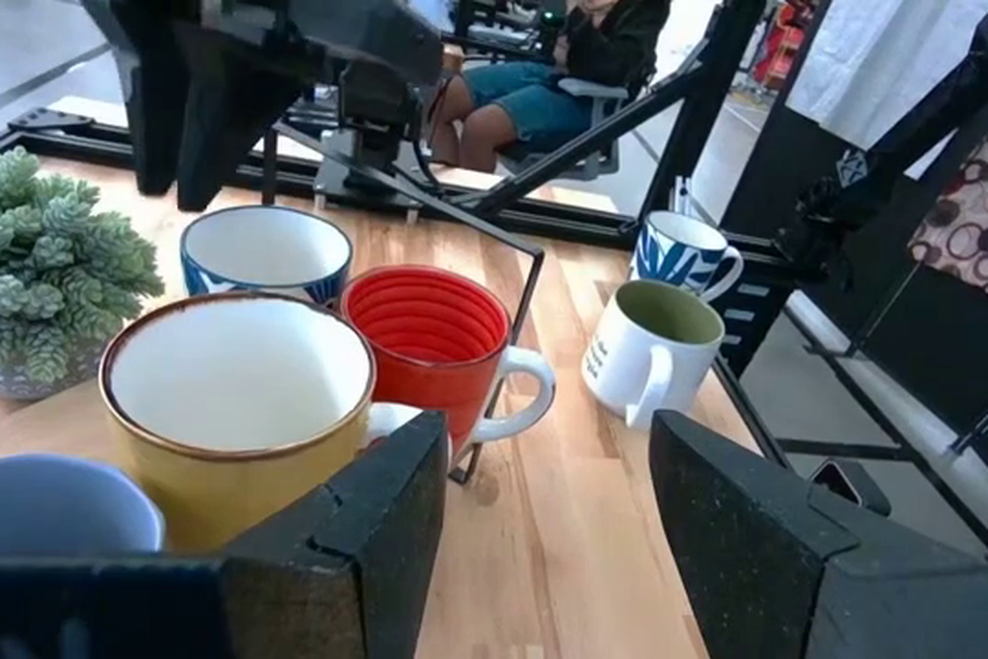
Please find the distance between the spiky green potted plant at (33, 266) and the gripper's fingertips. (in m) A rough figure will do. Just the number.
0.36

Do you need to move left to be aligned with the blue mug at (257, 248)? (Y/N)
Y

Suppose you drive the end effector forward by 0.05 m. Would you still come up short of the yellow mug at (236, 372)? (Y/N)
Y

how far forward must the claw go to be level with the blue mug at (257, 248)
(in m) A rough figure will do. Just the number.
0.22

Relative to the TCP, is the yellow mug at (236, 372) off to the right? (Y/N)
N

